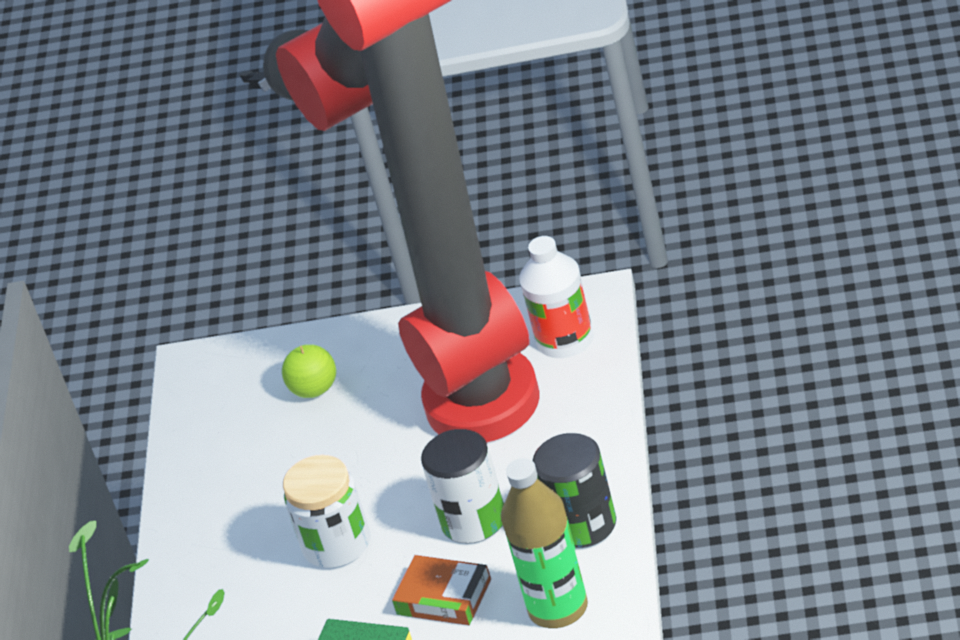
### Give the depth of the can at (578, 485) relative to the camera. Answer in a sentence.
Looking through the camera, the can at (578, 485) is about 3.22 meters away.

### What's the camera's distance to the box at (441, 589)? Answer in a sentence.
From the lens, the box at (441, 589) is about 3.25 meters away.

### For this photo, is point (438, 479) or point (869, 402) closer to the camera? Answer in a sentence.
For point (438, 479) versus point (869, 402), closer to the camera is point (438, 479).

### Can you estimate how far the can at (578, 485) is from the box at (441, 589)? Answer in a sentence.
As the crow flies, the box at (441, 589) to the can at (578, 485) is 0.19 meters.

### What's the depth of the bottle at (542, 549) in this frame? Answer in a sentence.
From where the picture was taken, the bottle at (542, 549) is about 3.13 meters away.

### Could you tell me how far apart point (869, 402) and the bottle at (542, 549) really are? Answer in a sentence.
Point (869, 402) and the bottle at (542, 549) are 1.32 meters apart.

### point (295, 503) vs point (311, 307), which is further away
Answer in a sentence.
Of point (295, 503) and point (311, 307), the more distant from the viewpoint is point (311, 307).

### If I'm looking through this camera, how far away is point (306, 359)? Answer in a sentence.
Point (306, 359) sits 3.52 meters from the camera.

